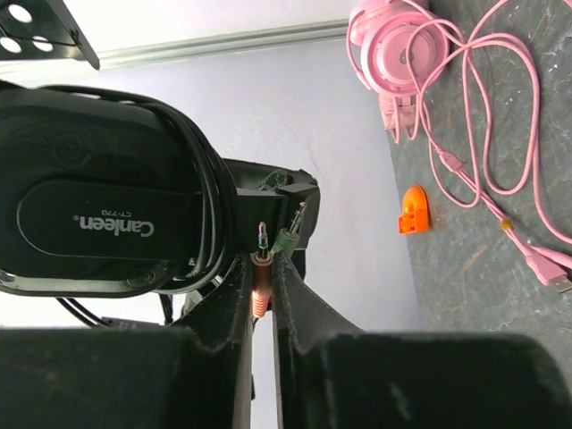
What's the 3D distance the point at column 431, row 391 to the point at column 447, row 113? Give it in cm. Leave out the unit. 53.1
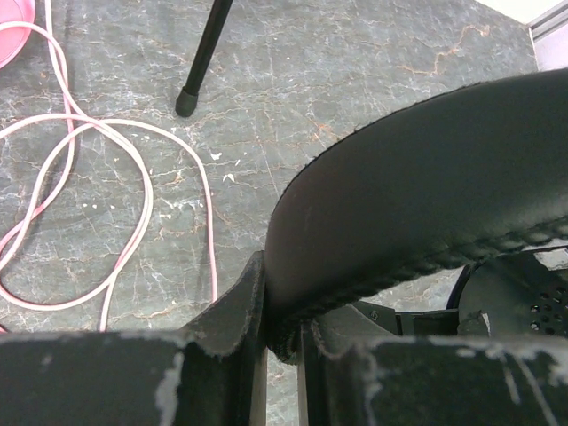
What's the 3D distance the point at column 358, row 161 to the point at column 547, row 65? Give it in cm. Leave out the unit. 84.7
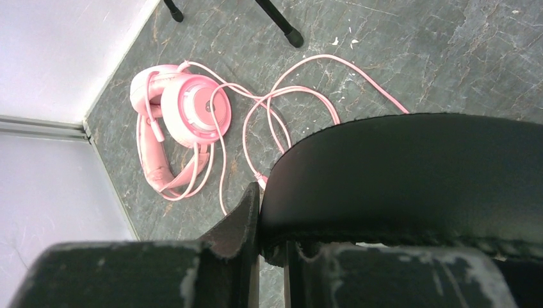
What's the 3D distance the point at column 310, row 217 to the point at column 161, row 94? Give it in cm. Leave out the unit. 37.2
